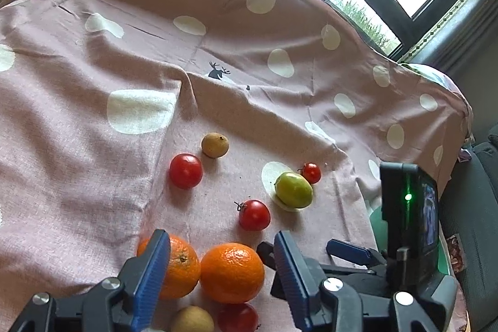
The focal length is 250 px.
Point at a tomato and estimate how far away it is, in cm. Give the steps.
Pixel: (187, 172)
Edges: (186, 153), (186, 189)
Apparent size = 189 - 153 = 36 px
True size ≈ 3.0 cm
Distance = focal length × true size / apparent size = 250 × 3.0 / 36 = 20.8 cm
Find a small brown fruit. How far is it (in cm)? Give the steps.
Pixel: (214, 144)
Edges: (201, 145), (229, 145)
Apparent size = 229 - 201 = 28 px
True size ≈ 2.7 cm
Distance = focal length × true size / apparent size = 250 × 2.7 / 28 = 24.1 cm
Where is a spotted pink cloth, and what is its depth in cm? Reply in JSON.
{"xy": [42, 130], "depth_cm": 16.0}
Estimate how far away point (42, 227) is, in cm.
12.8
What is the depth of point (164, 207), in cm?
19.4
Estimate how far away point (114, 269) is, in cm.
12.4
